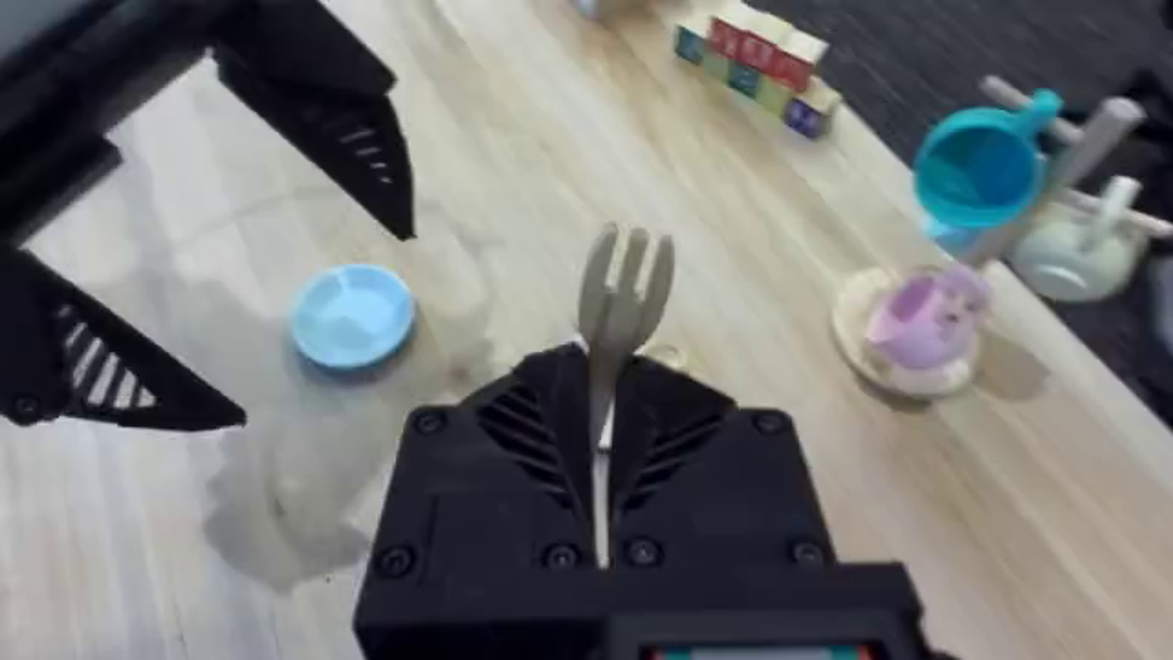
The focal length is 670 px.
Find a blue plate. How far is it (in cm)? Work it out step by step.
Position in the image: (354, 314)
Endpoints: (290, 319), (415, 319)
Size in the image = 415 - 290 = 125 px
Real size ≈ 8.1 cm
Distance from the camera = focal length * real size / size in the image = 670 * 8.1 / 125 = 43.4 cm
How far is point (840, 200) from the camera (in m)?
0.529
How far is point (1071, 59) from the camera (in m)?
1.989
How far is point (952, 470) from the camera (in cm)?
42.0
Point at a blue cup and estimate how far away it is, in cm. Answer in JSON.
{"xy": [983, 156], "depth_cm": 34.2}
